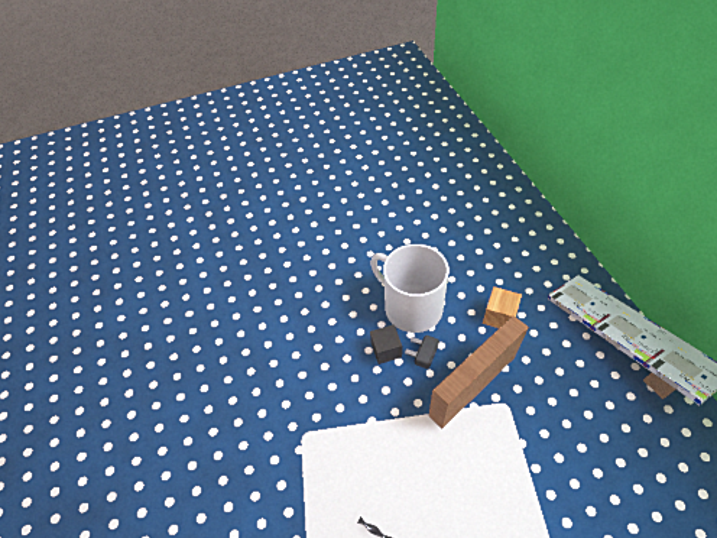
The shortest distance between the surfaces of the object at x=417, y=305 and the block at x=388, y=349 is 16 millimetres.
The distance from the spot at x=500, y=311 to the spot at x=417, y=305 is 128 millimetres.
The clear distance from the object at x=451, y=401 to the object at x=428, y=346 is 49 millimetres.
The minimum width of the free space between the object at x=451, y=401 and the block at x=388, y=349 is 90 millimetres.
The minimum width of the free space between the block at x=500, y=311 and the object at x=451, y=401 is 32 millimetres.
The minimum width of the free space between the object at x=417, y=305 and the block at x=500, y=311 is 63 millimetres.
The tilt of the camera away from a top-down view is 38°.
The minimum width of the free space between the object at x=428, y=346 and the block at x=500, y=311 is 79 millimetres.
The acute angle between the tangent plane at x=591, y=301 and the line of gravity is 76°.
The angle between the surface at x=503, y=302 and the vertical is 90°.
